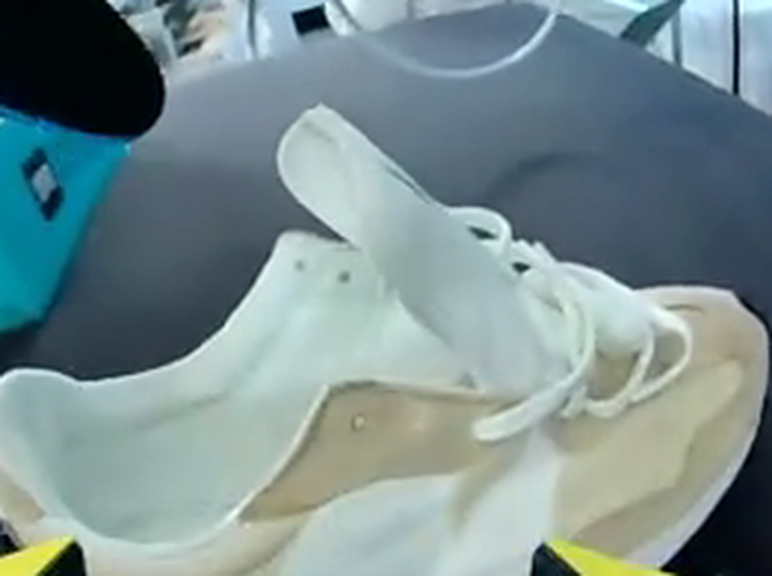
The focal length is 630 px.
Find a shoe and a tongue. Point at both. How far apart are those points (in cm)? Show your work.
Shoe: at (427, 400), depth ≈ 14.7 cm
Tongue: at (459, 290), depth ≈ 13.8 cm
Gap in the image plane ≈ 2.6 cm
Depth gap = 14.7 - 13.8 = 0.9 cm
Total distance = sqrt(gap in the image plane^2 + depth gap^2) = sqrt(2.6^2 + 0.9^2) = 2.8 cm
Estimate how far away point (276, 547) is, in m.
0.151
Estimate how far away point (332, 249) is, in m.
0.195
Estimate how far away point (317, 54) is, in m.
0.878
